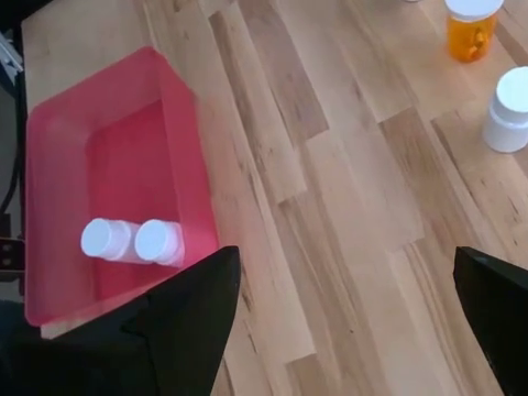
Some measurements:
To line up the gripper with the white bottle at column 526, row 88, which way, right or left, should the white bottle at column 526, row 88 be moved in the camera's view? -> left
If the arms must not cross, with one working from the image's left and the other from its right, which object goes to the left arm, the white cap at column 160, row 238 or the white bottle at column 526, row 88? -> the white cap
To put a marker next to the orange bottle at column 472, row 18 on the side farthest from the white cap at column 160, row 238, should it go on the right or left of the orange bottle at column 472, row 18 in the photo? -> right
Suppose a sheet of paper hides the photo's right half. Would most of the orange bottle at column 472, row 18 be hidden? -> yes
